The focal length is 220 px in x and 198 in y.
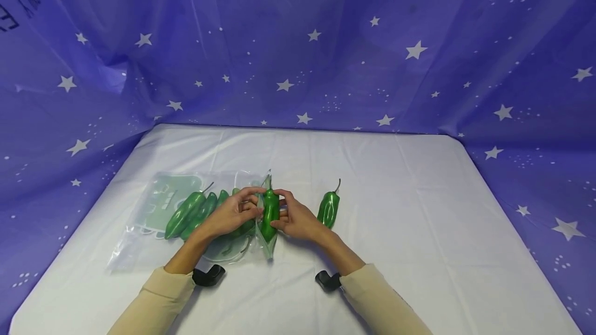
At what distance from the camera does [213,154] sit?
2.088ft

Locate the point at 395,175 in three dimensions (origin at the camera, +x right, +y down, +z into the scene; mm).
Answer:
(269, 25, 610)

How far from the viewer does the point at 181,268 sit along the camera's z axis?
350mm

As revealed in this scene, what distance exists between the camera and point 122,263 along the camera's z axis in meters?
0.430

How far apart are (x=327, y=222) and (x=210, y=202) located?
270mm

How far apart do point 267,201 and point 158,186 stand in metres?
0.285

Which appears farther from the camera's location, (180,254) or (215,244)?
(215,244)

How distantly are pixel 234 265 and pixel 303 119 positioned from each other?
1.516 ft

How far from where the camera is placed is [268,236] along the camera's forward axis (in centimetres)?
45.9

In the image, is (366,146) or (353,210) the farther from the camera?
(366,146)

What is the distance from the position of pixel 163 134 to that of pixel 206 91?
21.7 cm

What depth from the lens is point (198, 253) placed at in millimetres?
371

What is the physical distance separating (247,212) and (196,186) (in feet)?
0.735

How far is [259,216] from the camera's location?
442 mm

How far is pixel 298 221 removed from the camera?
416 millimetres

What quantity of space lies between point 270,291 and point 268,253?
0.077 m

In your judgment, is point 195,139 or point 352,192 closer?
point 352,192

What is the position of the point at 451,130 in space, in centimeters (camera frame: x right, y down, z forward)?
(49.5, -13.4, 71.0)

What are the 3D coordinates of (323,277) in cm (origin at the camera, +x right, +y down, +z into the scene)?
(4.7, 23.1, 41.5)

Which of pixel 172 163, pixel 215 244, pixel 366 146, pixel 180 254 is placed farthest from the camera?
pixel 366 146

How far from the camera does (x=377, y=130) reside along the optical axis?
69.4cm

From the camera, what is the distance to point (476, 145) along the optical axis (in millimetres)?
646

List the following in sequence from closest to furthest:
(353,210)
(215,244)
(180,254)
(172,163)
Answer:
(180,254)
(215,244)
(353,210)
(172,163)
